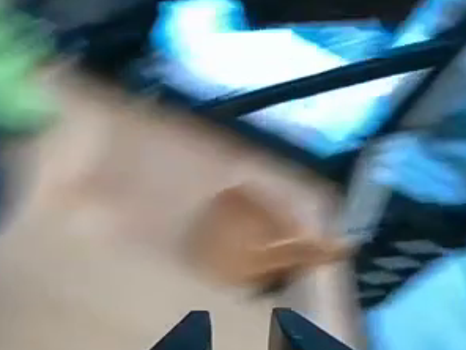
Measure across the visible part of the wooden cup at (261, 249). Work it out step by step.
Actual size ≈ 8.9 cm
Edges: (239, 287), (282, 214)
Size in the image = √((282 − 239)² + (287 − 214)²) = 85 px
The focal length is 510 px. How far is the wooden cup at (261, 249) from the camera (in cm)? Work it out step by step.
Depth = focal length × actual size / size in the image = 510 × 8.9 / 85 = 53.4 cm
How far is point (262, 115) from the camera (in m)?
0.701
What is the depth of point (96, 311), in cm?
43.0
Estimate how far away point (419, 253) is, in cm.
84.4
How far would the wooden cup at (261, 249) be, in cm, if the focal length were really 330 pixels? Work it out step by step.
Depth = focal length × actual size / size in the image = 330 × 8.9 / 85 = 34.6 cm
